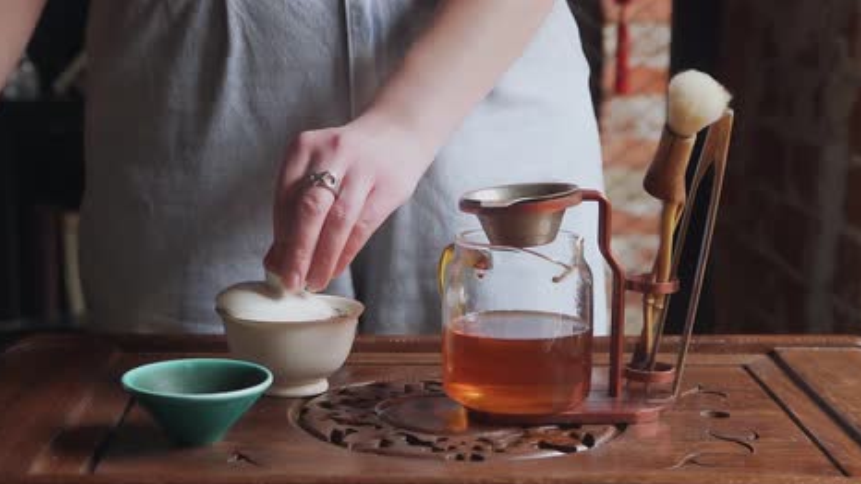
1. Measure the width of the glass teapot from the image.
Around 0.12 m across.
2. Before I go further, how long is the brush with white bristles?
Roughly 0.19 m.
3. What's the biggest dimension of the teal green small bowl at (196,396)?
It measures roughly 0.08 m.
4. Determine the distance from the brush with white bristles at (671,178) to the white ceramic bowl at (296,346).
The distance is about 0.27 m.
